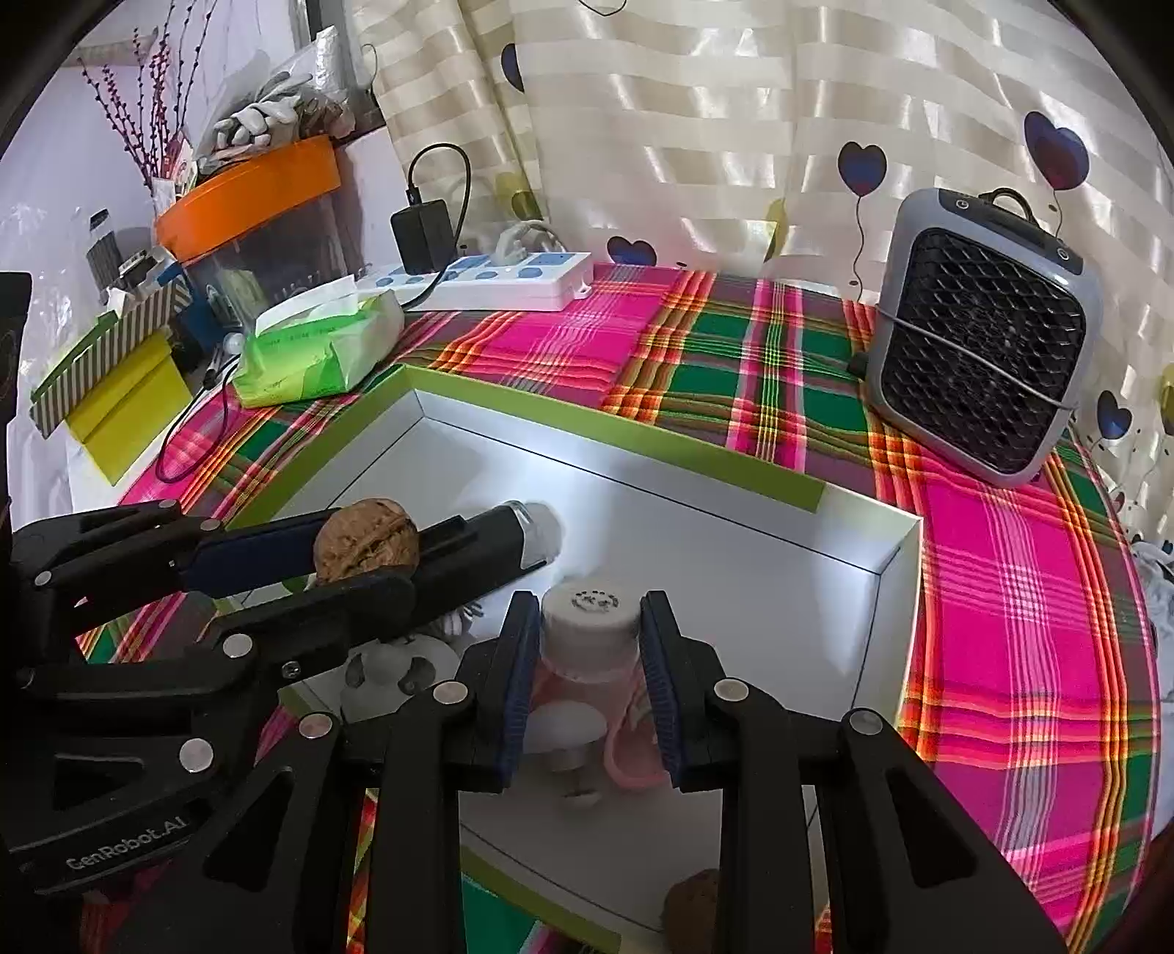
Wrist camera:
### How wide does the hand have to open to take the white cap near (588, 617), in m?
About 0.024 m.

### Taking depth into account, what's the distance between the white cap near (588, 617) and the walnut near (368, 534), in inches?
About 2.4 in.

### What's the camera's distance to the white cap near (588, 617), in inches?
About 4.3 in.

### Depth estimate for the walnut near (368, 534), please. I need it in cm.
About 10.7 cm.

